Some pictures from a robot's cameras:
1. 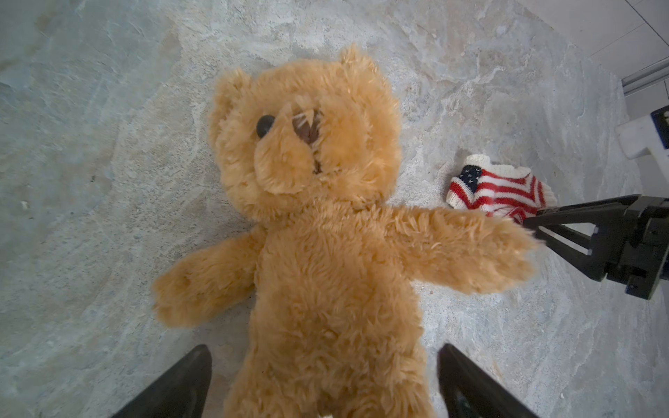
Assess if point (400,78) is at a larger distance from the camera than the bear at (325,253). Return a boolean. true
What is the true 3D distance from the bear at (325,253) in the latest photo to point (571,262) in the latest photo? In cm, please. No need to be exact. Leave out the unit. 28
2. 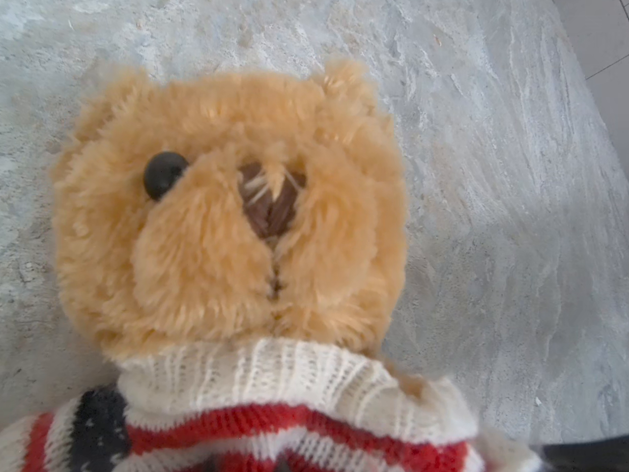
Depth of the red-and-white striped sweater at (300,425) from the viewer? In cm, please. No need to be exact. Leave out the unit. 8
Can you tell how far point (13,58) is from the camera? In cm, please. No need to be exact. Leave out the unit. 13
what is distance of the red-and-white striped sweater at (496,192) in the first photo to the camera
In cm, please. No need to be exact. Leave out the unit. 29
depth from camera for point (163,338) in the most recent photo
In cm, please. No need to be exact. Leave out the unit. 8
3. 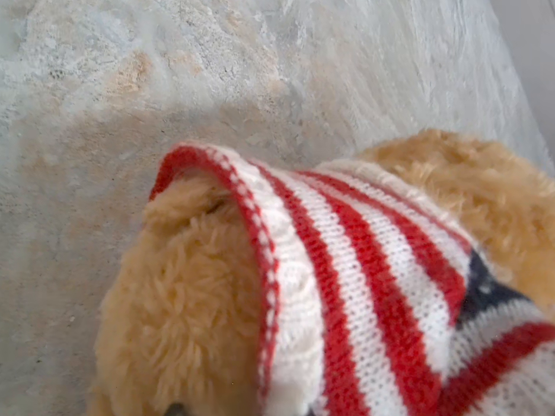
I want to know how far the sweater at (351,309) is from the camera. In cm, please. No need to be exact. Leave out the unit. 9
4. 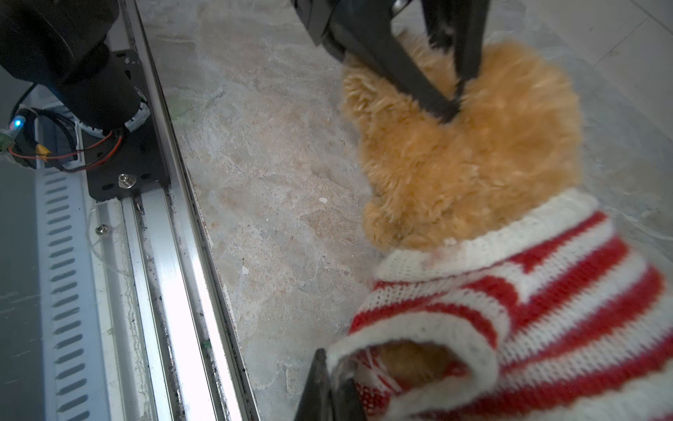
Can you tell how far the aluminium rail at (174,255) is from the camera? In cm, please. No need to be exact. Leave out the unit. 23
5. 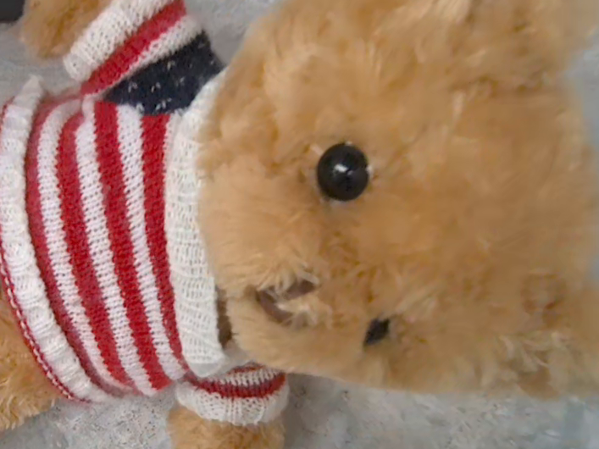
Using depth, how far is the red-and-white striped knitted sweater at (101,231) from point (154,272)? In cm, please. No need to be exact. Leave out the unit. 2
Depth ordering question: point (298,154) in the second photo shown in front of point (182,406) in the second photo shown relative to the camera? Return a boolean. false
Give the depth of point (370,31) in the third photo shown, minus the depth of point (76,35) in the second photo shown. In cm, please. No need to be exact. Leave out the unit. 21
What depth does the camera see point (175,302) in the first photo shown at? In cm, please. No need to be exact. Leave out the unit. 13
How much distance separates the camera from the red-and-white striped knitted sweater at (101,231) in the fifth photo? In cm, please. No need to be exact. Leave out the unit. 16
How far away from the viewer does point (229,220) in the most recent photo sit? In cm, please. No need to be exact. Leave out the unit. 13
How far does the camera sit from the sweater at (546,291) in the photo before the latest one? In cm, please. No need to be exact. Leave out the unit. 8
